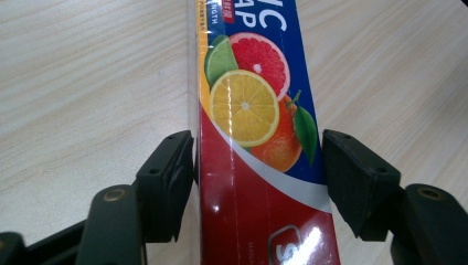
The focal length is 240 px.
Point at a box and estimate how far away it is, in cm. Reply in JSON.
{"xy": [267, 221], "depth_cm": 7.8}
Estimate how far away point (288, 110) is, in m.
0.093
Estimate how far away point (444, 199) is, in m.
0.061
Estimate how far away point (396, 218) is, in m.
0.065
